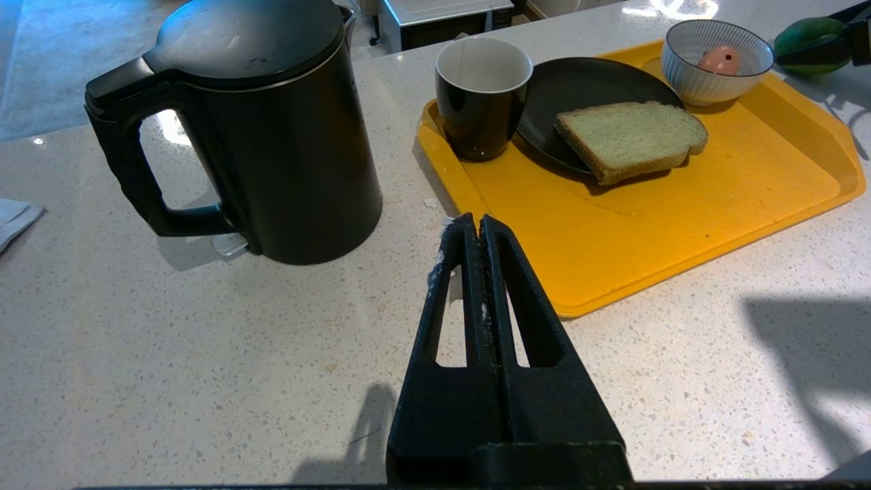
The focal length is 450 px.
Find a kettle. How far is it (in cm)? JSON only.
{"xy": [271, 130], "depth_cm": 28.4}
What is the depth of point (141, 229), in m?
0.421
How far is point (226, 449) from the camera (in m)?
0.312
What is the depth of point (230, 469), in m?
0.304
